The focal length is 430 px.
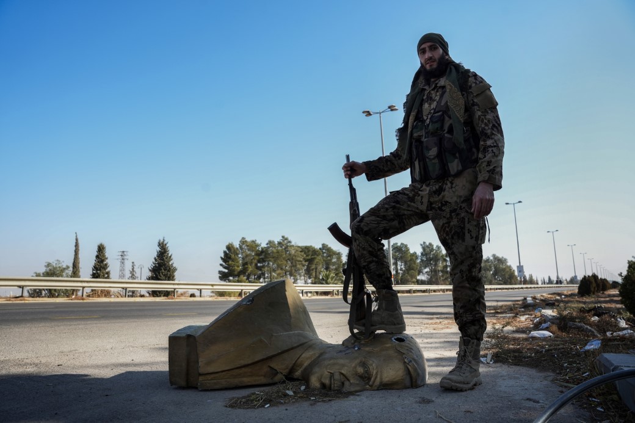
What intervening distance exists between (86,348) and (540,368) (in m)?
4.57

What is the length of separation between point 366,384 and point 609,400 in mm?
1288

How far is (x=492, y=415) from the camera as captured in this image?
212cm

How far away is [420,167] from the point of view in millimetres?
3131

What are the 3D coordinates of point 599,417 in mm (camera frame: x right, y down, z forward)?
(1350, 987, 2045)

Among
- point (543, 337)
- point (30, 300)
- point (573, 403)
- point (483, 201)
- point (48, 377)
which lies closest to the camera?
point (573, 403)

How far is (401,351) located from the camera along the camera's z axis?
9.20ft

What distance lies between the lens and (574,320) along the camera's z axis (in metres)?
5.63

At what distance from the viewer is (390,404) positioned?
7.69ft

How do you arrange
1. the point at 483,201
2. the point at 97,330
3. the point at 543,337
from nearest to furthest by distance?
the point at 483,201 → the point at 543,337 → the point at 97,330

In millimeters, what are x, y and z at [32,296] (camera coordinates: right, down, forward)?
(-11635, 3492, 17469)

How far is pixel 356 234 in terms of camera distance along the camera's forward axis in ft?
10.1

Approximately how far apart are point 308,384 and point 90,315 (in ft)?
25.8

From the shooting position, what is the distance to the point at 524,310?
10188mm

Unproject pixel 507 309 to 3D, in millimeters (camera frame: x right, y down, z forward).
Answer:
(4835, 2507, 10906)

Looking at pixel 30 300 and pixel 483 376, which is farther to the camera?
pixel 30 300

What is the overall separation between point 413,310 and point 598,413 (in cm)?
974

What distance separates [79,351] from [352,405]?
3.55m

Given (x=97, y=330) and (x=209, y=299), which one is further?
(x=209, y=299)

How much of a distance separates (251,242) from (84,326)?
171ft

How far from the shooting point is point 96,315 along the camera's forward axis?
9211 mm

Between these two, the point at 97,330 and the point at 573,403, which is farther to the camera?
the point at 97,330

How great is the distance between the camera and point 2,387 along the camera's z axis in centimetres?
294
